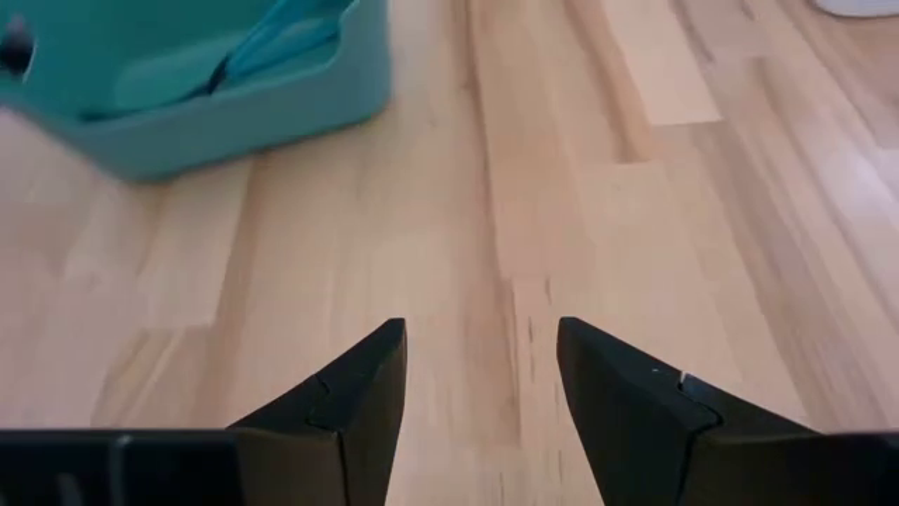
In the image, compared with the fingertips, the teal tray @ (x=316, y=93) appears higher.
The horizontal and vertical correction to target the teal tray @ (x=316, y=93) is 78 mm to the left and 52 mm up.
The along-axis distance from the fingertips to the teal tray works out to 157 mm.
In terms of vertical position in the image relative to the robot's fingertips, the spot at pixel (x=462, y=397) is further down.
